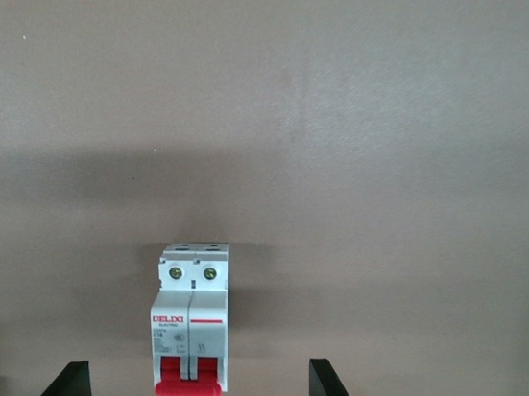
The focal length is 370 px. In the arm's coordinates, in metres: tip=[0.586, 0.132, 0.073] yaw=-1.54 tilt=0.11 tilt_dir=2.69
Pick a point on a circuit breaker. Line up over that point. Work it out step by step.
Circuit breaker: at (190, 321)
Spot straight below the gripper: (203, 347)
Offset right in the image ≈ -0.006 m
Offset up in the image ≈ 0.012 m
Image right, in the arm's axes = (cos(yaw), sin(yaw)) = (cos(-1.54), sin(-1.54)) = (0.031, -1.000)
Image up, in the arm's axes = (-sin(yaw), cos(yaw)) = (1.000, 0.031)
Move = offset right × image right + offset up × image up = -0.006 × (0.031, -1.000) + 0.012 × (1.000, 0.031) = (0.012, 0.006) m
New position = tip + move = (0.586, 0.132) + (0.012, 0.006) = (0.598, 0.138) m
Distance to move = √(0.012² + 0.006²) = 0.013 m
Lined up before the move (within 0.02 m)? 0.013 < 0.02, so yes
